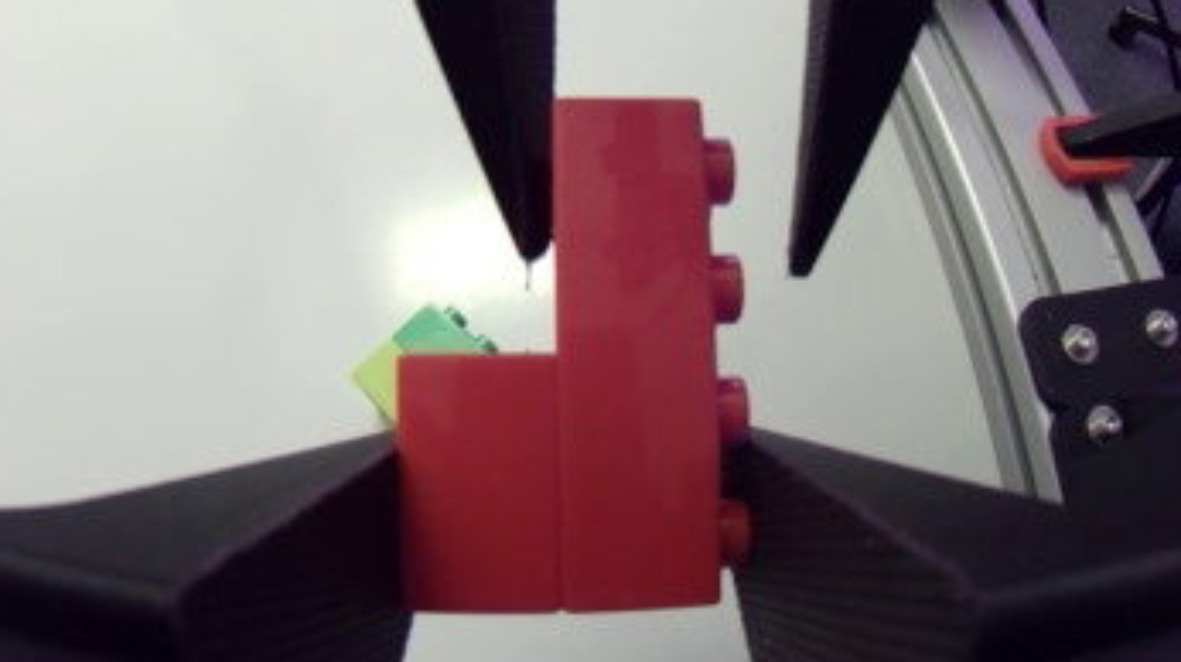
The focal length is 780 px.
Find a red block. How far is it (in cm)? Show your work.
Position in the image: (636, 329)
Endpoints: (638, 104), (638, 605)
Size in pixels = 605 − 104 = 501 px
Real size ≈ 5.7 cm
Distance from the camera = focal length × real size ÷ size in pixels = 780 × 5.7 ÷ 501 = 8.9 cm
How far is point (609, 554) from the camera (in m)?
0.08
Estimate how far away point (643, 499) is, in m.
0.08
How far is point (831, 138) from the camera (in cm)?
9.6
